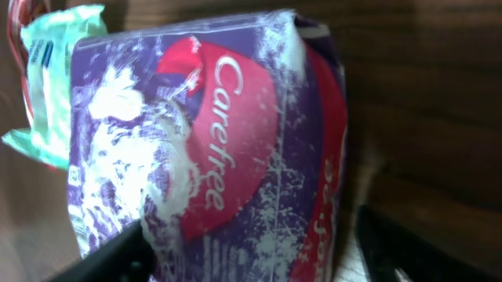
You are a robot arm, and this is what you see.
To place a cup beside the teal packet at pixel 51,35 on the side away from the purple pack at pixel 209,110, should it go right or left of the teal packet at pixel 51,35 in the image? Left.
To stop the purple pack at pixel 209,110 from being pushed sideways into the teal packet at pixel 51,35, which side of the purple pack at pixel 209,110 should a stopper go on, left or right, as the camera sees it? Left.
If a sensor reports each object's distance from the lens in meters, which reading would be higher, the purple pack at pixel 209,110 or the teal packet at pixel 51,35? The teal packet.
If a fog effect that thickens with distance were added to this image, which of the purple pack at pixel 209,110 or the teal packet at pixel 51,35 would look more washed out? The teal packet.
